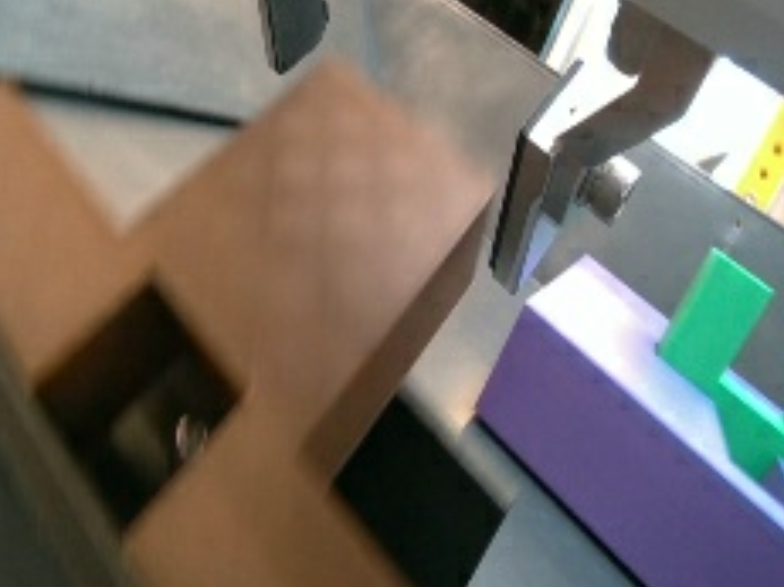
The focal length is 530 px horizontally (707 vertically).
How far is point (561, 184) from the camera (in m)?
0.109
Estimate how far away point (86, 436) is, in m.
0.129
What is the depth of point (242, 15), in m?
0.412
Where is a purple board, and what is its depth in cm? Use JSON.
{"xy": [582, 391], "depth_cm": 23.7}
